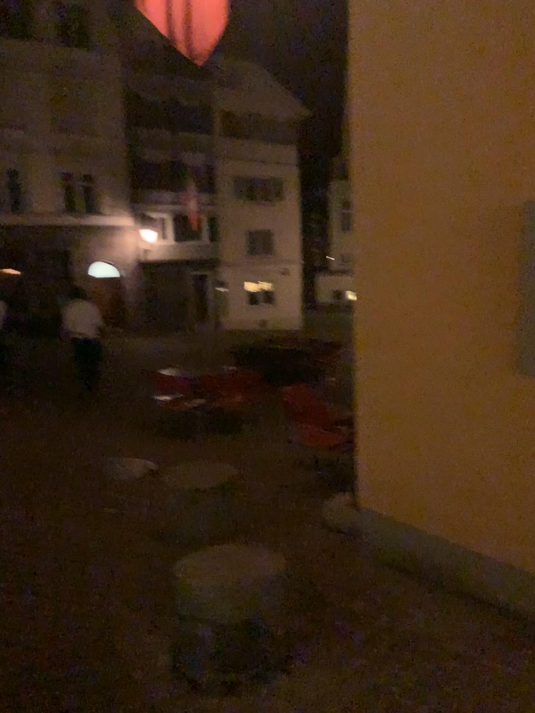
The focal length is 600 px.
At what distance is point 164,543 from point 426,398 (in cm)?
189

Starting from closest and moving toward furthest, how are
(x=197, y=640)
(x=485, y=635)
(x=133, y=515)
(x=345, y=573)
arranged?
(x=197, y=640)
(x=485, y=635)
(x=345, y=573)
(x=133, y=515)

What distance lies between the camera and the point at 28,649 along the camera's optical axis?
104 inches

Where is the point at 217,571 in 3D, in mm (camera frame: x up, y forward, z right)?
(-909, 2436, -200)

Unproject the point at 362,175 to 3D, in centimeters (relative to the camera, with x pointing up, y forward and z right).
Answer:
(87, 298, 48)

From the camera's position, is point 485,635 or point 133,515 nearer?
point 485,635

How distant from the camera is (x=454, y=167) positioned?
2621 millimetres

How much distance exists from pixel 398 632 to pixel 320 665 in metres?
0.40

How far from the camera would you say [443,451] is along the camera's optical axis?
286 centimetres

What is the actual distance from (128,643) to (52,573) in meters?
0.88

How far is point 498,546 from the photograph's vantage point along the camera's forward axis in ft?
8.91

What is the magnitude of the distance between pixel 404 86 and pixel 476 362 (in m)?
1.31

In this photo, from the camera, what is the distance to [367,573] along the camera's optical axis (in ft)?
10.2

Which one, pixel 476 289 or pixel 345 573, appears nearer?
pixel 476 289

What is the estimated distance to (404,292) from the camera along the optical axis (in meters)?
2.93

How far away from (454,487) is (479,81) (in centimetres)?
182

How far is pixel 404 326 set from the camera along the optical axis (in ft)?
9.71

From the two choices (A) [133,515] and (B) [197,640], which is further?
(A) [133,515]

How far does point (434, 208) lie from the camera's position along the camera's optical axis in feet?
8.93

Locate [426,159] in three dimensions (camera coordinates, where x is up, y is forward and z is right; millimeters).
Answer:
(868, 2723, 731)

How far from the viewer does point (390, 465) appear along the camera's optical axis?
124 inches

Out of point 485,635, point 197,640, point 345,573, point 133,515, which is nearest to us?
point 197,640

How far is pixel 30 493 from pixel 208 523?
1.59 meters
